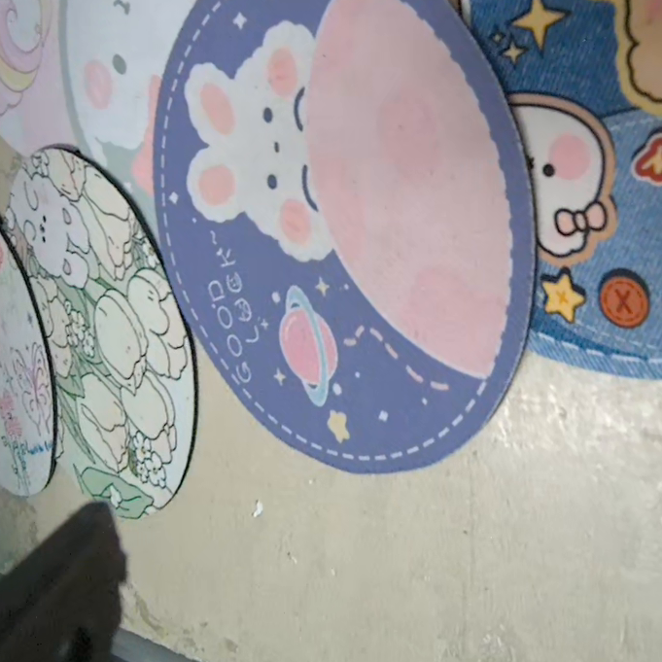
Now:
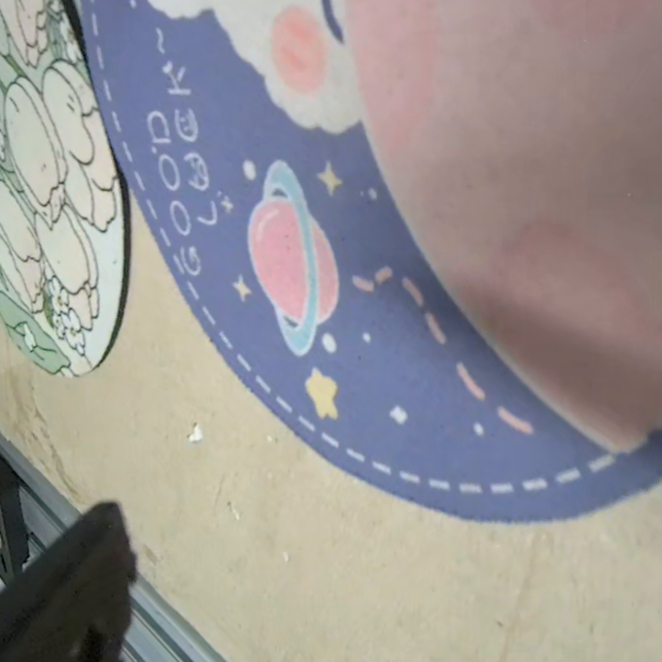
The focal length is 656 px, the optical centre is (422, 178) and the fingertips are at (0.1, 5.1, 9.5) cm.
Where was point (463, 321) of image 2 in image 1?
[403, 340]
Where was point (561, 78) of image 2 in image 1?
[416, 200]
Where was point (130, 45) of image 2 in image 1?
[194, 245]
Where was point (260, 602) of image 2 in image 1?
[320, 626]
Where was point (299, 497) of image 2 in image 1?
[335, 515]
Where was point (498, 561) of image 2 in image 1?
[454, 487]
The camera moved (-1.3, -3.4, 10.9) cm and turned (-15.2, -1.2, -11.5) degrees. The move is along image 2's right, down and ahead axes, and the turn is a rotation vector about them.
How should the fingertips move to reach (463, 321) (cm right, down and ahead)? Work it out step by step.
Same point in image 1: (403, 340)
Lens distortion: small
With the camera's turn undone = (403, 340) rotated by (15.2, 1.2, 11.5) degrees = (403, 158)
Parallax in y = 158 − 321 = -163 px
Pixels from centre = 158 − 178 = -20 px
Depth = (focal length × move down − pixels from centre × move ahead) ÷ parallax = (656 × (-3.4) − (-20) × 10.9) ÷ (-163) = (-2230.4 − (-218)) ÷ (-163) = -2012.4 ÷ (-163) = 12.3 cm
Right of the camera ≈ 0.8 cm
Down from the camera ≈ 2.5 cm
From the fingertips = (right, down, depth) − fingertips = (0.8, 2.5, 12.3) − (0.1, 5.1, 9.5) = (0.7, -2.6, 2.8) cm
Between the fingers? no
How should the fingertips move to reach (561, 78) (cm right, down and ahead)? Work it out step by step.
Same point in image 1: (416, 200)
Lens distortion: small
With the camera's turn undone = (416, 200) rotated by (15.2, 1.2, 11.5) degrees = (443, 24)
Parallax in x = 443 − 561 = -118 px
Pixels from centre = 443 − 422 = 21 px
Depth = (focal length × move right − pixels from centre × move ahead) ÷ parallax = (656 × (-1.3) − 21 × 10.9) ÷ (-118) = (-852.8 − 228.9) ÷ (-118) = -1081.7 ÷ (-118) = 9.2 cm
Right of the camera = (x − centre x) × depth ÷ focal length = (561 − 422) × 9.2 ÷ 656 = 1.9 cm
Down from the camera = (y − centre y) × depth ÷ focal length = (78 − 178) × 9.2 ÷ 656 = -1.4 cm
From the fingertips = (right, down, depth) − fingertips = (1.9, -1.4, 9.2) − (0.1, 5.1, 9.5) = (1.8, -6.5, -0.3) cm
Between the fingers? no
